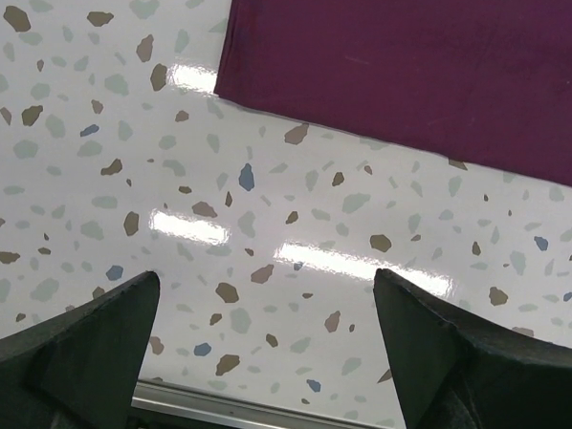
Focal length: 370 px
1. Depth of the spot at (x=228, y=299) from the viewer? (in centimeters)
It's about 31.8 centimeters away.
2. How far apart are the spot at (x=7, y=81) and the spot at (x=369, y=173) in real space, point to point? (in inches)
Estimated: 11.6 inches.
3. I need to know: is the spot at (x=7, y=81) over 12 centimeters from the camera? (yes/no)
yes
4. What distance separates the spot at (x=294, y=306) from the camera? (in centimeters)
That's 32.0 centimeters.
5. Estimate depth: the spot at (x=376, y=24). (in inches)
Around 11.1 inches.
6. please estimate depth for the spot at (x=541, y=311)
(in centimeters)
Estimated at 32.3 centimeters.
